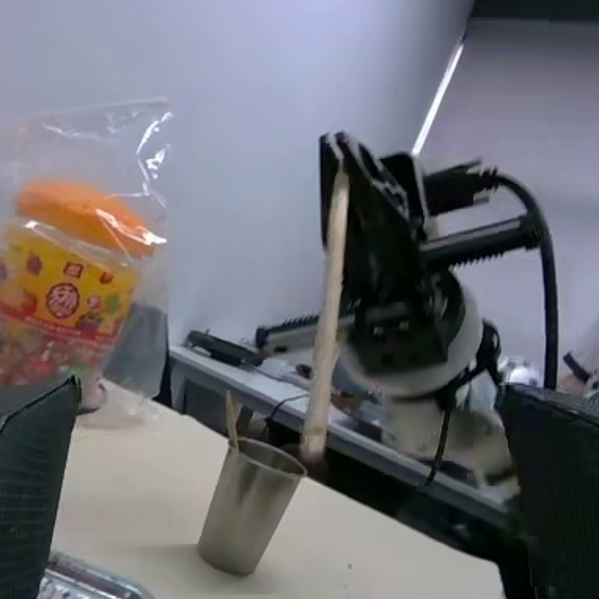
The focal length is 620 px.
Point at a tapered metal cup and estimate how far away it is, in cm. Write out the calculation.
Location: (249, 507)
Endpoints: (212, 564), (275, 446)
Apparent size = sqrt((275 - 212)**2 + (564 - 446)**2) = 134 px
Physical size ~ 9.7 cm
Distance = focal length * physical size / apparent size = 620 * 9.7 / 134 = 44.9 cm
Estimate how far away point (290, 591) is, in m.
0.452
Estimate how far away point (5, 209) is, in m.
0.714
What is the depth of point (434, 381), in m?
0.295
